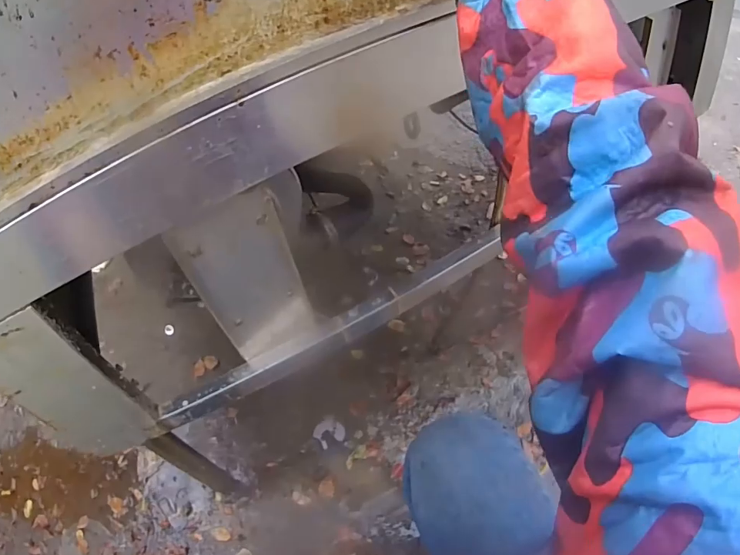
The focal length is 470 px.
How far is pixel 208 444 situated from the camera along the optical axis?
3.249 feet

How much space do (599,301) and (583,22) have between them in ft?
0.465

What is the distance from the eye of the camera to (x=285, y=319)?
596mm

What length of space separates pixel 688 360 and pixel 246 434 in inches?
39.43

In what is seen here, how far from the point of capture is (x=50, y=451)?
0.999m

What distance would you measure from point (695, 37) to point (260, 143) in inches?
31.87

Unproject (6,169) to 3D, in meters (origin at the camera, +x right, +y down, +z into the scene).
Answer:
(-0.297, -0.080, 0.293)

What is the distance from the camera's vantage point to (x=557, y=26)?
20.2 centimetres

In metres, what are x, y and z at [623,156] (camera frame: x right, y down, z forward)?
(0.113, -0.050, 0.182)

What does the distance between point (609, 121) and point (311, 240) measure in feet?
1.529

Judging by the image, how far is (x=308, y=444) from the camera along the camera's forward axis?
38.03 inches

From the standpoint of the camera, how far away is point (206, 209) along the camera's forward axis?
38.0cm

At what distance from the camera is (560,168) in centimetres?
20.3

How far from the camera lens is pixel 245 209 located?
1.328 ft

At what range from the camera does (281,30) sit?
34.3 centimetres

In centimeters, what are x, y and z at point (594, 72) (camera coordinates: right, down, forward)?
(11.2, -9.6, 19.6)
